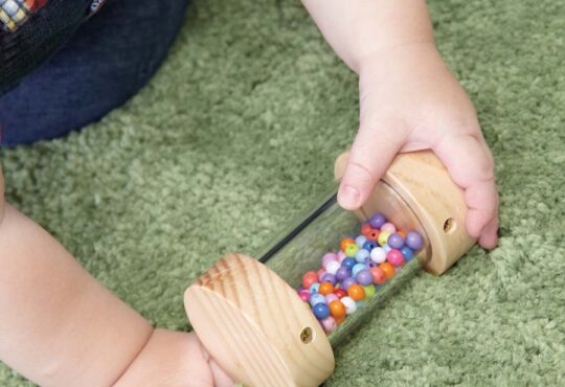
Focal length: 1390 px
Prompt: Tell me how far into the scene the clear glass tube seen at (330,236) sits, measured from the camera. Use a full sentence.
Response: Seen from the camera, the clear glass tube seen at (330,236) lies at a depth of 70.1cm.

